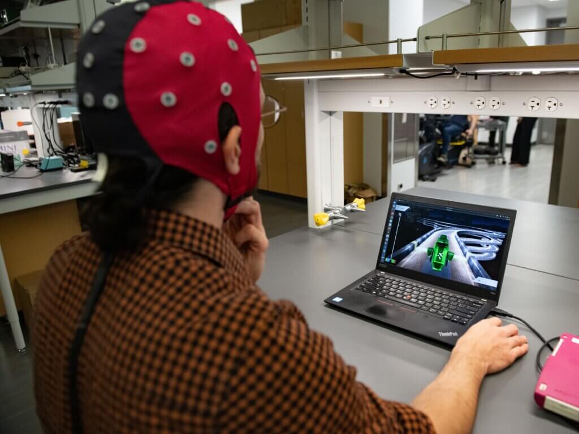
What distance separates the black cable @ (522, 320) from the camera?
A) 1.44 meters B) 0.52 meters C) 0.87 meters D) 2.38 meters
A

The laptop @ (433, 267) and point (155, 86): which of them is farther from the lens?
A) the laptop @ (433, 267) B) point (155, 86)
A

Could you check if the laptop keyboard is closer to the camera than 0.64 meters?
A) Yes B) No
B

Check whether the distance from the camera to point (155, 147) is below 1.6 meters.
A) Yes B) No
A

